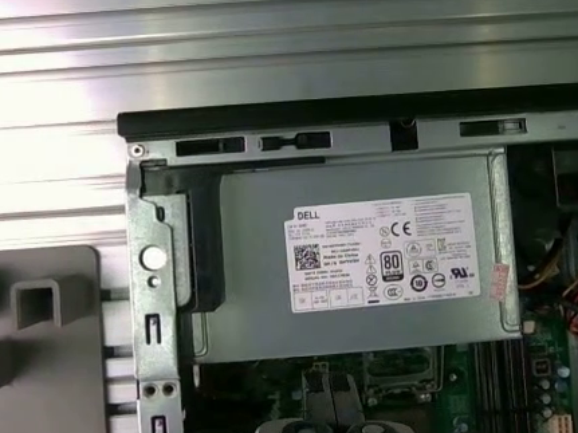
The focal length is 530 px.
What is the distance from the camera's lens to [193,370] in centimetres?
23.2

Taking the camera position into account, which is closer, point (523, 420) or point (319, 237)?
point (319, 237)

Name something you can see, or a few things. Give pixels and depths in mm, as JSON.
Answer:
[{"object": "grey stand", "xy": [51, 398], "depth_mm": 369}]

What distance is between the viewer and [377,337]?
217mm

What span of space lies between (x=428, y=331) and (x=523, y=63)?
0.830 ft

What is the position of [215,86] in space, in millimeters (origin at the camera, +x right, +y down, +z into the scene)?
(-53, -93, 376)

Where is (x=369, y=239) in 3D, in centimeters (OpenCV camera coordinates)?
(3.3, 0.9, 21.7)

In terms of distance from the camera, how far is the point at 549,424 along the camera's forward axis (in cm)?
35.6

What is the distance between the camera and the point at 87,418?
36.9 cm

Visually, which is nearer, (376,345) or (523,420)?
(376,345)

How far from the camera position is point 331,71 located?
0.38 meters

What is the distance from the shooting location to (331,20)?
1.238 ft

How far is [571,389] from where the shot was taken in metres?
0.36

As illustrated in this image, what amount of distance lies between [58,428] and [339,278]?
263 mm

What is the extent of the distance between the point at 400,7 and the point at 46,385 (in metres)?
0.36

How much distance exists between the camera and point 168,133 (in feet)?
0.67

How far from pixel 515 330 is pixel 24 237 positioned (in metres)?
0.32

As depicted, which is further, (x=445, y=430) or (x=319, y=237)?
(x=445, y=430)
